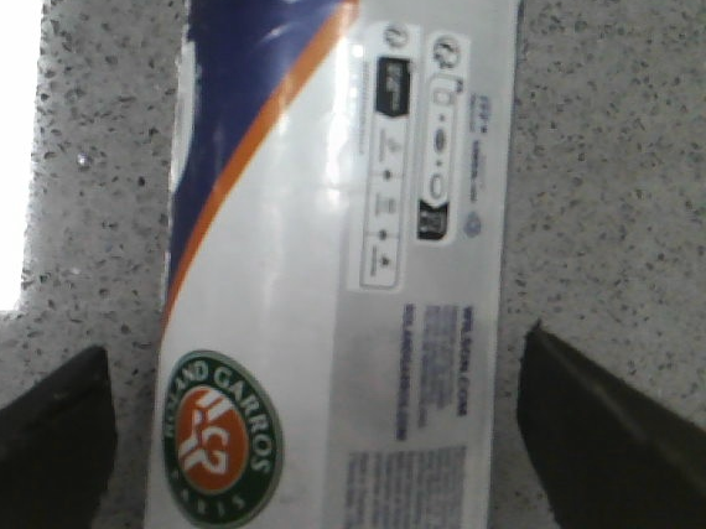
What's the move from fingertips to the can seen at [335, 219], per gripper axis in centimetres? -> Right 0.2 centimeters, up 3.7 centimeters, back 0.9 centimeters.
